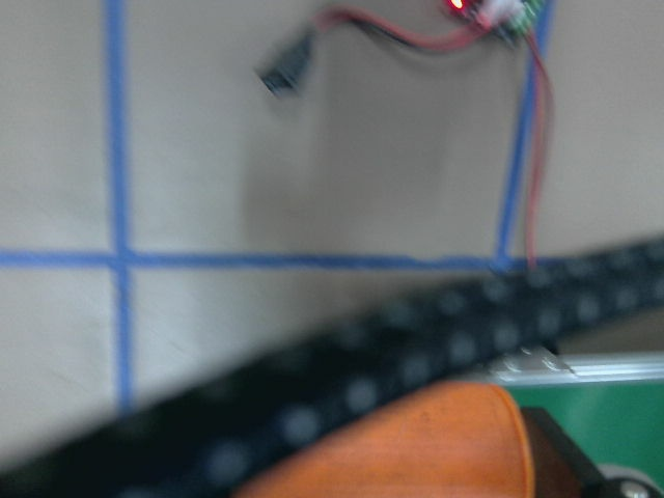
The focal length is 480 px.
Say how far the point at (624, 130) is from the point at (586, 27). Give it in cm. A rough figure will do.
7
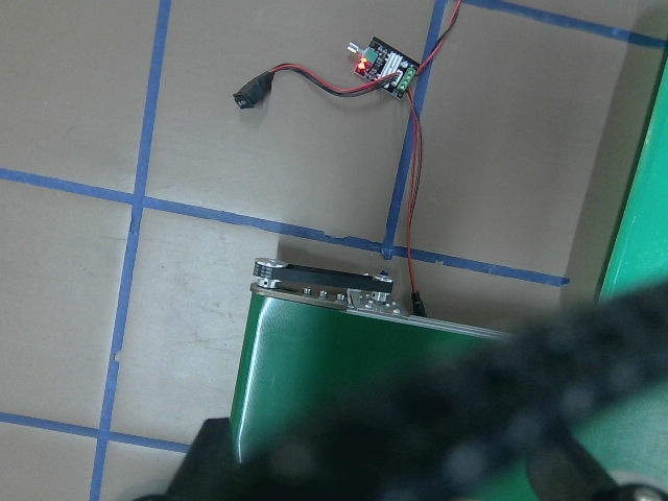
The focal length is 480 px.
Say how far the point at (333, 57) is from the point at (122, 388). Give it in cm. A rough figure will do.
38
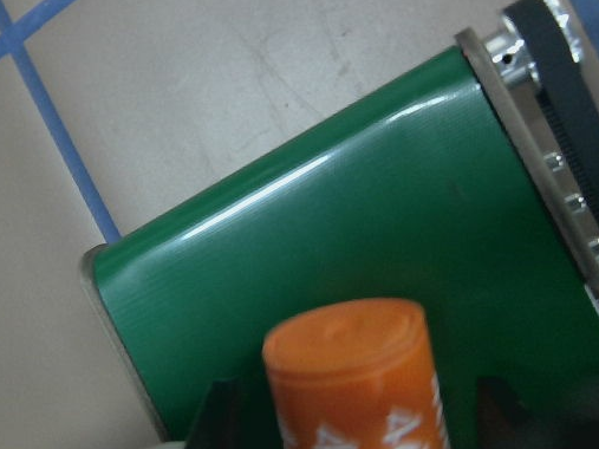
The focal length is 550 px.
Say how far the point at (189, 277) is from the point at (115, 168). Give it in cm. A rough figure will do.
11
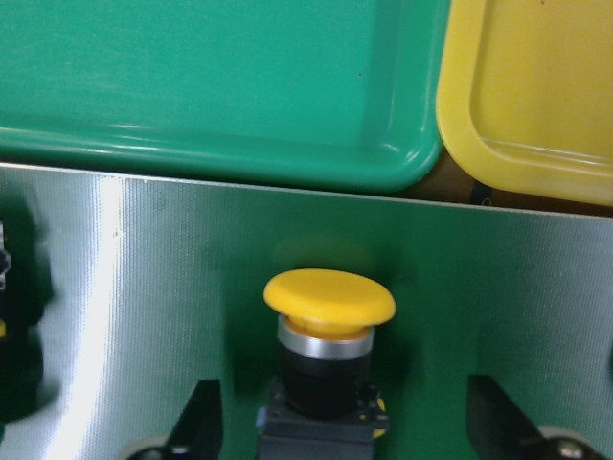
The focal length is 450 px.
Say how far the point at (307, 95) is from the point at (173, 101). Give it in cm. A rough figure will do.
6
